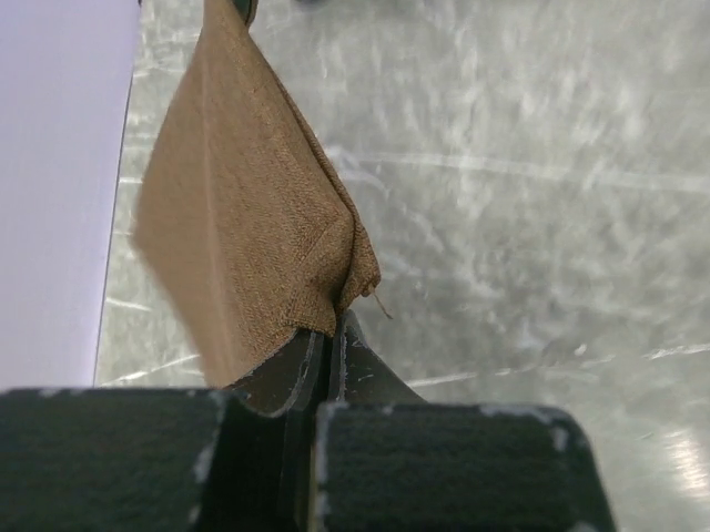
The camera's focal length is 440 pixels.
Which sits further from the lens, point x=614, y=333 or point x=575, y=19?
It would be point x=575, y=19.
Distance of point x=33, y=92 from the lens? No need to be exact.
Close to 431 millimetres.
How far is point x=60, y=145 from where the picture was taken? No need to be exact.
I'd say 451 millimetres.
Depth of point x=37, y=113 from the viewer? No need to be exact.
431 millimetres, roughly.
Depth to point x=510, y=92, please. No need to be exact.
Roughly 393 millimetres from the viewpoint.
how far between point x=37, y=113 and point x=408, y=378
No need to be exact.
444 millimetres or so.
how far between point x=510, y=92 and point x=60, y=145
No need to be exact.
456 millimetres
